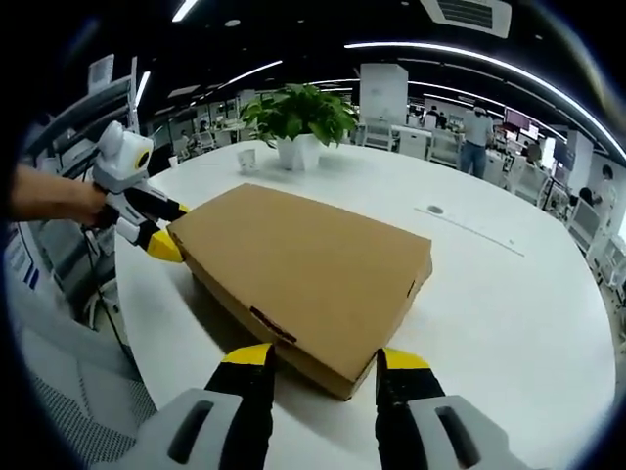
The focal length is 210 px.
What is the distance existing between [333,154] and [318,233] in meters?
0.81

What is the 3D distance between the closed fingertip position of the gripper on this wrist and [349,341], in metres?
0.03

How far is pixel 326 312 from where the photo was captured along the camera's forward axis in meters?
0.12

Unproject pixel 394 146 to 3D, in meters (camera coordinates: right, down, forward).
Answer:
(1.127, -1.656, 2.835)

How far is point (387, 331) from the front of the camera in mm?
106

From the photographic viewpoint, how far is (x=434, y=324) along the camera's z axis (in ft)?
0.68

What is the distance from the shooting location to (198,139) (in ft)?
14.16

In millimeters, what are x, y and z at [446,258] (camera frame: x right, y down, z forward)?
(203, 13, 298)

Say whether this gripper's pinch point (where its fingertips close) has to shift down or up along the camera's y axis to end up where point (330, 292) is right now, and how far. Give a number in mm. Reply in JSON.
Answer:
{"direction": "up", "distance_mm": 29}

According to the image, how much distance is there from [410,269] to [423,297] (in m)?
0.13

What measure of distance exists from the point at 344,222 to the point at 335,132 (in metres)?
0.55

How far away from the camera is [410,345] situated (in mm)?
192

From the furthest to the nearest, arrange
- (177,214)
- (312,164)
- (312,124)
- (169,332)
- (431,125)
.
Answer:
(431,125) > (312,164) > (312,124) > (177,214) > (169,332)

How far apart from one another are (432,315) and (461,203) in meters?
0.42

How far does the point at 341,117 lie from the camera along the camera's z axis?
1.783ft

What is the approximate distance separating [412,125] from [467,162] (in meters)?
3.04

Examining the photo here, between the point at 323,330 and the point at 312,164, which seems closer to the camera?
the point at 323,330

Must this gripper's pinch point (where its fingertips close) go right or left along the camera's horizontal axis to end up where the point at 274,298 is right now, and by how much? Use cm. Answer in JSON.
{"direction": "left", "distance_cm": 4.3}

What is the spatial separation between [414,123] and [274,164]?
531.4 centimetres

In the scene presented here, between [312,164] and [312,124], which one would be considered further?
[312,164]

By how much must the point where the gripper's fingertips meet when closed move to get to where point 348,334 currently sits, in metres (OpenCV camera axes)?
(0.003, -0.010, -0.022)

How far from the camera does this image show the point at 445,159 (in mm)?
2473

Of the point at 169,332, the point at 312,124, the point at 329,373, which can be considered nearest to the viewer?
the point at 329,373

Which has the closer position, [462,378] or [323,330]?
[323,330]

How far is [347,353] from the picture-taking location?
9.7 centimetres

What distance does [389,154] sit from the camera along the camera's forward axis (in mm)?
915

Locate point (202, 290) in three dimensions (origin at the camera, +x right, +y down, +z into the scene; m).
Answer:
(-0.172, 0.056, 0.257)
